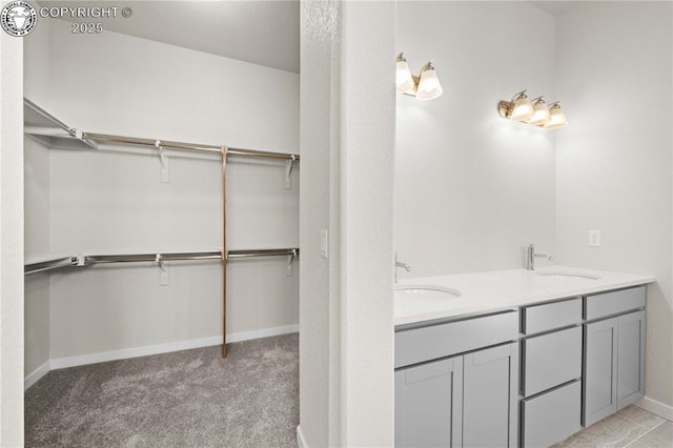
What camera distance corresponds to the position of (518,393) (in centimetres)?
138

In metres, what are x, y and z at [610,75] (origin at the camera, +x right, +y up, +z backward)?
(1.92, 1.04, -2.11)

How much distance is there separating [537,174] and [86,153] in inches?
137

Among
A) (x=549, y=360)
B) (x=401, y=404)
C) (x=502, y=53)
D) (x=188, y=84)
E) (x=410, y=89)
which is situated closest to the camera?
(x=401, y=404)

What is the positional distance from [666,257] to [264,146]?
3142 mm

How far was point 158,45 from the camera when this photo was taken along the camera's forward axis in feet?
8.50

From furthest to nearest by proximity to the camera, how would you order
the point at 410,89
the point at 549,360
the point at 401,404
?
1. the point at 410,89
2. the point at 549,360
3. the point at 401,404

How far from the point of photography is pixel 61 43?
7.50ft

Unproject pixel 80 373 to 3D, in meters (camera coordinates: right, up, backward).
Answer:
(-1.89, -1.11, -2.22)

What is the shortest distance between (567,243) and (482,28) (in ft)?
5.59

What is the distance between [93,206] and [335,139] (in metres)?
2.37

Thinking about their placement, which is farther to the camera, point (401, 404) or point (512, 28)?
point (512, 28)

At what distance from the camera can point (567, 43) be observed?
235 cm

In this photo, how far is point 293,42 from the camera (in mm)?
2625

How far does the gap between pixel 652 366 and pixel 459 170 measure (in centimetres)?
172

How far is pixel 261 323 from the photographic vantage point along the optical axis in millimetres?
2998

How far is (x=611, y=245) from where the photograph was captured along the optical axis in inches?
82.1

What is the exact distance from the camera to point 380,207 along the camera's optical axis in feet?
3.31

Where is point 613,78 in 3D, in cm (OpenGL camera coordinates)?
(193, 101, -209)

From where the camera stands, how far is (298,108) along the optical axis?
3.15m

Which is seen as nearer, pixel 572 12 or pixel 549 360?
pixel 549 360

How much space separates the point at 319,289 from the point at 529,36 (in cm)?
253

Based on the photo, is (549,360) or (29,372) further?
(29,372)
